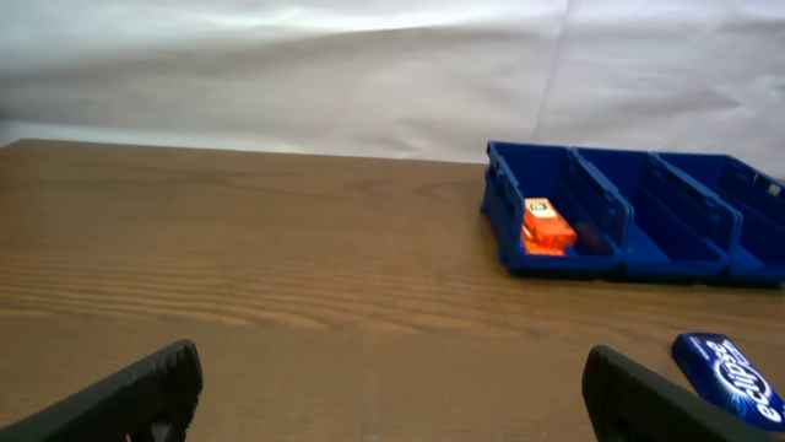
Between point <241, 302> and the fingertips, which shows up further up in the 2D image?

point <241, 302>

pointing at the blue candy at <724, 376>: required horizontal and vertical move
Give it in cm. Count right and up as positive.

(+22.6, -14.2)

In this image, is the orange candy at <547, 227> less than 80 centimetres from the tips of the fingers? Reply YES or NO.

YES

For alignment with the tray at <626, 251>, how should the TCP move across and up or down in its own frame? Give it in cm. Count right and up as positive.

(+20.4, -10.9)

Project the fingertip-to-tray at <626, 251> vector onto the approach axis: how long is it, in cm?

25.2

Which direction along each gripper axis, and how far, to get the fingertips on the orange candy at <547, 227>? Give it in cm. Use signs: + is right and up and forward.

(+14.1, -10.4, +28.3)

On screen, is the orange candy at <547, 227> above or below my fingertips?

above

